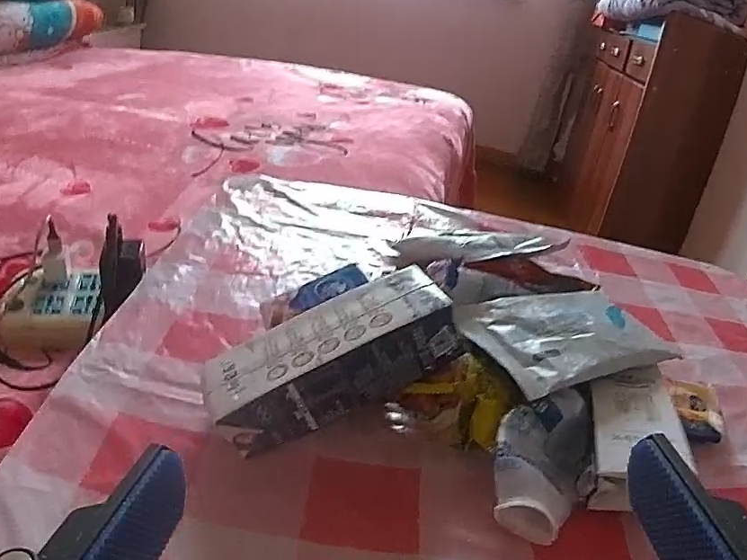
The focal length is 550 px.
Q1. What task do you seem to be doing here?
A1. sorting or picking up packaging

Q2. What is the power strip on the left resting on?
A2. The power strip is resting on the pink bed.

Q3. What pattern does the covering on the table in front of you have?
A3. It has a red and white checked pattern.

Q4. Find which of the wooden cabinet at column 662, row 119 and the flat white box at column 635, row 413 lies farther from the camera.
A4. the wooden cabinet

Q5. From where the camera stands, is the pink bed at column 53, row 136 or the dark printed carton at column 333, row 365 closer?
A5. the dark printed carton

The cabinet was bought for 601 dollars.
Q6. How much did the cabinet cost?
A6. The cabinet cost 601 dollars.

